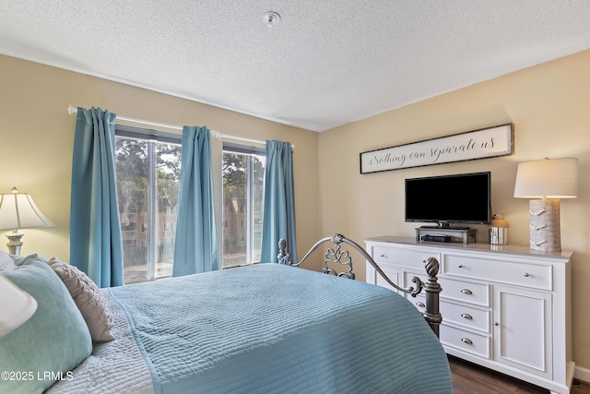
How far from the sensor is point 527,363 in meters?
1.99

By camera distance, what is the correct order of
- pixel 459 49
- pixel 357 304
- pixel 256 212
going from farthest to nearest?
pixel 256 212 > pixel 459 49 > pixel 357 304

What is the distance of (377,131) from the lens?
354cm

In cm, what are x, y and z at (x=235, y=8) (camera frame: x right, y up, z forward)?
(-35, 110, 167)

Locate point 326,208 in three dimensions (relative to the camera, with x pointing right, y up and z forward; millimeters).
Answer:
(465, -175, 4164)

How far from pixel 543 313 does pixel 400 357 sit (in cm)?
138

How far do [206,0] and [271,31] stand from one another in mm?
446

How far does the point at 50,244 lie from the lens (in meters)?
2.29

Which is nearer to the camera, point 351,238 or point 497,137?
point 497,137

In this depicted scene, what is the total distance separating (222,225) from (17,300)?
289 cm

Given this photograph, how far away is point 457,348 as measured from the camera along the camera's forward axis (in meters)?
2.33

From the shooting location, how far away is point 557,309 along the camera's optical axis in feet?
6.17

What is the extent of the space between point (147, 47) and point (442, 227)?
115 inches

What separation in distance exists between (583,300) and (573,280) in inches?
5.8

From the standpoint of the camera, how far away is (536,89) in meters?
2.38

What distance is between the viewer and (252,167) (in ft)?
12.0

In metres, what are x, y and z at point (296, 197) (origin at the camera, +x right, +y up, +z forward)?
(0.02, 0.00, 4.02)

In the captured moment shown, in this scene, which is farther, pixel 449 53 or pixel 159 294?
pixel 449 53

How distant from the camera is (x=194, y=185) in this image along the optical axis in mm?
2982

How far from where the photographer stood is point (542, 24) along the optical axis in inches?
71.9

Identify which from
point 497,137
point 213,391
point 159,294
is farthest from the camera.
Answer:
point 497,137

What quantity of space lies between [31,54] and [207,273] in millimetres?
2127

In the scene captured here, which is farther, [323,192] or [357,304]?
[323,192]
